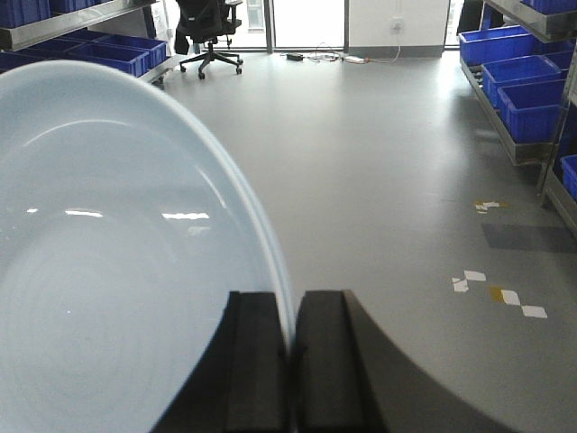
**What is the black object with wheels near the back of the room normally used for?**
Sitting on

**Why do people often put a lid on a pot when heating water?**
The lid keeps heat in, so the water boils faster.

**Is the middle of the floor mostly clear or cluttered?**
Mostly clear

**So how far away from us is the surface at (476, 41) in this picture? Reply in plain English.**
Around 3.2 m.

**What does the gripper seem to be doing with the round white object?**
Holding or carrying it

